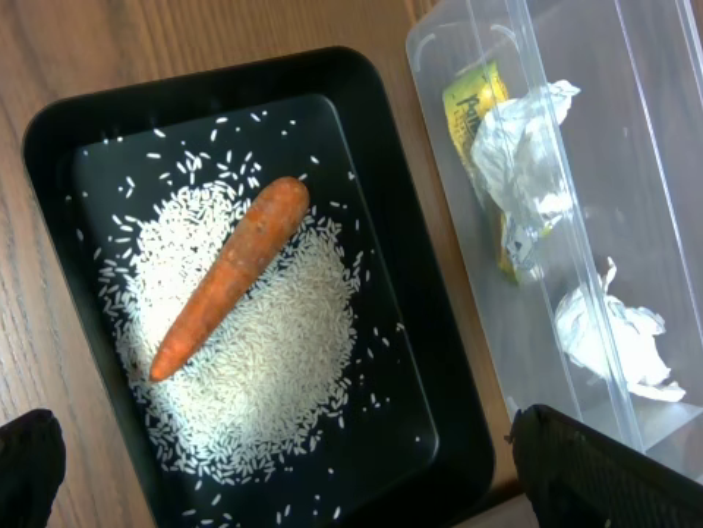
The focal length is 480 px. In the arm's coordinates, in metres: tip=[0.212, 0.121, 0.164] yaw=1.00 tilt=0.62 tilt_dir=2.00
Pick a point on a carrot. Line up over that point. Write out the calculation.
Carrot: at (270, 222)
Spot straight below the gripper: (170, 347)
Offset right in the picture ≈ 0.049 m
Offset up in the picture ≈ 0.065 m
Picture right, in the arm's axes = (cos(yaw), sin(yaw)) = (cos(1.00), sin(1.00)) = (0.540, 0.841)
Picture up, in the arm's axes = (-sin(yaw), cos(yaw)) = (-0.841, 0.540)
Move = offset right × picture right + offset up × picture up = 0.049 × (0.540, 0.841) + 0.065 × (-0.841, 0.540) = (-0.028, 0.076) m
Target = tip + move = (0.212, 0.121) + (-0.028, 0.076) = (0.184, 0.197) m
Distance to move = √((-0.028)² + 0.076²) = 0.081 m
Lined up before moving (within 0.02 m)? 0.081 ≥ 0.02, so no
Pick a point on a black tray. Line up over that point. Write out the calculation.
Black tray: at (425, 475)
Spot straight below the gripper: (170, 347)
Offset right in the picture ≈ 0.162 m
Offset up in the picture ≈ -0.088 m
Picture right, in the arm's axes = (cos(yaw), sin(yaw)) = (cos(1.00), sin(1.00)) = (0.540, 0.841)
Picture up, in the arm's axes = (-sin(yaw), cos(yaw)) = (-0.841, 0.540)
Move = offset right × picture right + offset up × picture up = 0.162 × (0.540, 0.841) + (-0.088) × (-0.841, 0.540) = (0.161, 0.089) m
Target = tip + move = (0.212, 0.121) + (0.161, 0.089) = (0.373, 0.210) m
Distance to move = √(0.161² + 0.089²) = 0.184 m
Lined up before moving (within 0.02 m)? 0.184 ≥ 0.02, so no
